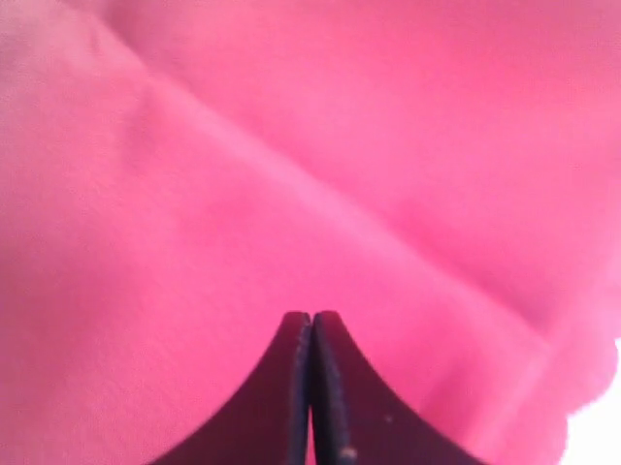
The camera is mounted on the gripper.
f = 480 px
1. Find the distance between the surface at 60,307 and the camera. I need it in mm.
158 mm
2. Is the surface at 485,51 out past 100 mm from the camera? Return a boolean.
true
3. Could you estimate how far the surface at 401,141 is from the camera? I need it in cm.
18.2 cm
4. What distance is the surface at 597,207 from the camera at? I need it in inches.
7.8 in
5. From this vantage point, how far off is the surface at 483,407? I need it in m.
0.193 m
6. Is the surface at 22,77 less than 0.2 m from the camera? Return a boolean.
true
